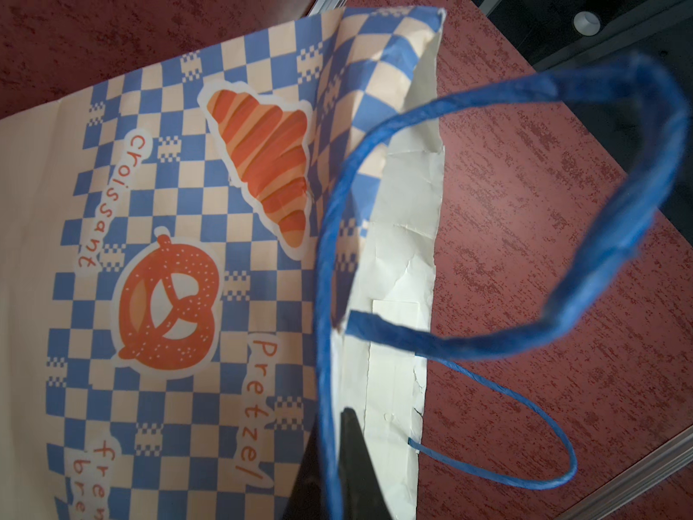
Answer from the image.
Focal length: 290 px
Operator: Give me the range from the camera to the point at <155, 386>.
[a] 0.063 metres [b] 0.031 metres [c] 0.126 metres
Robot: c
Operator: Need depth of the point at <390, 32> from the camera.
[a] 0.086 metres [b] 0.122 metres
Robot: a
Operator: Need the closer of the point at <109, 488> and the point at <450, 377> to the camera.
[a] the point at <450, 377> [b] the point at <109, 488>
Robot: b
